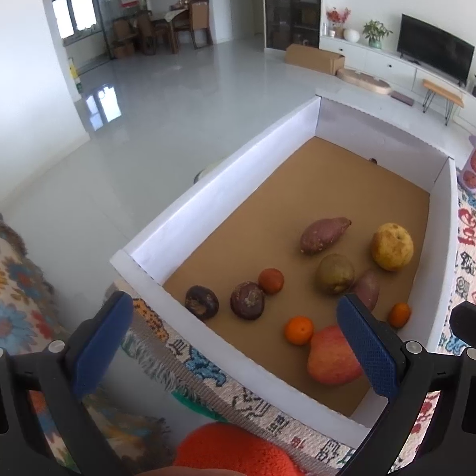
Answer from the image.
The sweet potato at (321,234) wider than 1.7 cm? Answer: yes
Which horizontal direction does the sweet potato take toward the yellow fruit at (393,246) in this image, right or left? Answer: right
